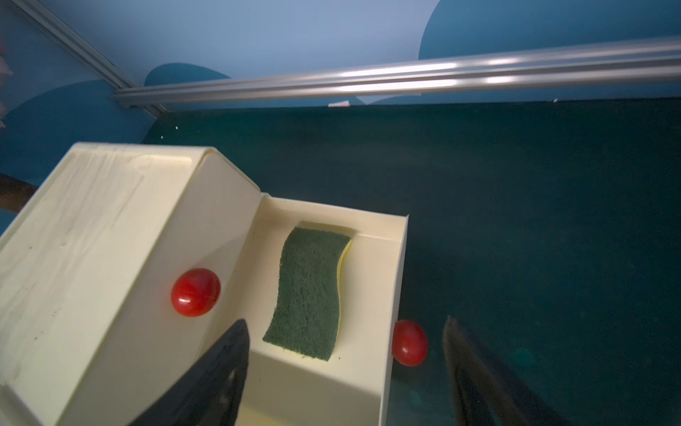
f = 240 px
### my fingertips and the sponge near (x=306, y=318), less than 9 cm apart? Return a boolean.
false

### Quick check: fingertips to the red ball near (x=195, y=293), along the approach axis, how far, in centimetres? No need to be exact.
About 6 cm.

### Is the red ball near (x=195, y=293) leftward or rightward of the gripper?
From what I can see, left.

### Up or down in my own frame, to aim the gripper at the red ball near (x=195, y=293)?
Move down.

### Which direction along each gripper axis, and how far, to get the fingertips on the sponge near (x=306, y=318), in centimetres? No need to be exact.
You'd move 4 cm left, 12 cm down and 10 cm forward.

